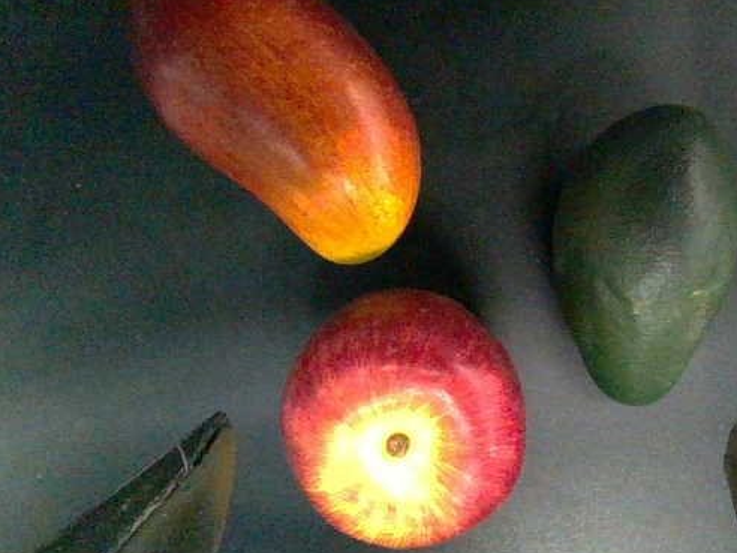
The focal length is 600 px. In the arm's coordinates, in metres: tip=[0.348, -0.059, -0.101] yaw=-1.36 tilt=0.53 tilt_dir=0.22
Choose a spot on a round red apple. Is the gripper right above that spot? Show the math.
Round red apple: at (403, 418)
Spot straight below the gripper: (457, 388)
Offset right in the image ≈ -0.015 m
Offset up in the image ≈ -0.008 m
Image right, in the arm's axes = (cos(yaw), sin(yaw)) = (cos(-1.36), sin(-1.36)) = (0.209, -0.978)
Image up, in the arm's axes = (-sin(yaw), cos(yaw)) = (0.978, 0.209)
Move = offset right * image right + offset up * image up = -0.015 * (0.209, -0.978) + (-0.008) * (0.978, 0.209) = (-0.011, 0.013) m
Goal = tip + move = (0.348, -0.059) + (-0.011, 0.013) = (0.337, -0.046) m
Distance to move = sqrt((-0.011)^2 + 0.013^2) = 0.017 m
Lined up (within 0.02 m)? 0.017 < 0.02, so yes
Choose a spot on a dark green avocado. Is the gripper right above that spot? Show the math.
Dark green avocado: at (647, 254)
Spot straight below the gripper: (457, 388)
Offset right in the image ≈ 0.054 m
Offset up in the image ≈ 0.039 m
Image right, in the arm's axes = (cos(yaw), sin(yaw)) = (cos(-1.36), sin(-1.36)) = (0.209, -0.978)
Image up, in the arm's axes = (-sin(yaw), cos(yaw)) = (0.978, 0.209)
Move = offset right * image right + offset up * image up = 0.054 * (0.209, -0.978) + 0.039 * (0.978, 0.209) = (0.049, -0.045) m
Goal = tip + move = (0.348, -0.059) + (0.049, -0.045) = (0.397, -0.104) m
Distance to move = sqrt(0.049^2 + (-0.045)^2) = 0.067 m
Lined up (within 0.02 m)? 0.067 >= 0.02, so no
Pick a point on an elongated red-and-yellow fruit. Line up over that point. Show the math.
Elongated red-and-yellow fruit: at (282, 89)
Spot straight below the gripper: (457, 388)
Offset right in the image ≈ -0.051 m
Offset up in the image ≈ 0.085 m
Image right, in the arm's axes = (cos(yaw), sin(yaw)) = (cos(-1.36), sin(-1.36)) = (0.209, -0.978)
Image up, in the arm's axes = (-sin(yaw), cos(yaw)) = (0.978, 0.209)
Move = offset right * image right + offset up * image up = -0.051 * (0.209, -0.978) + 0.085 * (0.978, 0.209) = (0.072, 0.068) m
Goal = tip + move = (0.348, -0.059) + (0.072, 0.068) = (0.420, 0.009) m
Distance to move = sqrt(0.072^2 + 0.068^2) = 0.099 m
Lined up before moving (within 0.02 m)? 0.099 >= 0.02, so no
